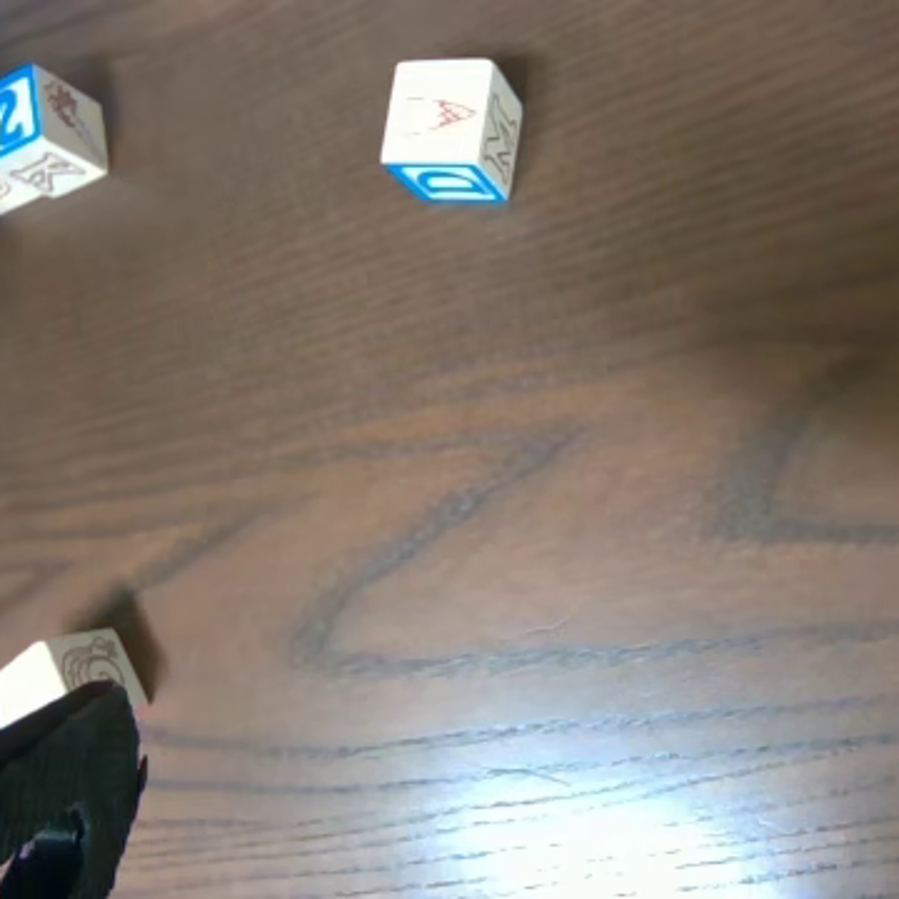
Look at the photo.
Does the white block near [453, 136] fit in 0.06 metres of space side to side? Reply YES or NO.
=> YES
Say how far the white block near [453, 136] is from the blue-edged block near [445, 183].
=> ~1.7 centimetres
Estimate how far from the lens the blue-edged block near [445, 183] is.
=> About 23.7 centimetres.
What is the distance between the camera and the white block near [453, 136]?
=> Estimated at 22.3 centimetres.
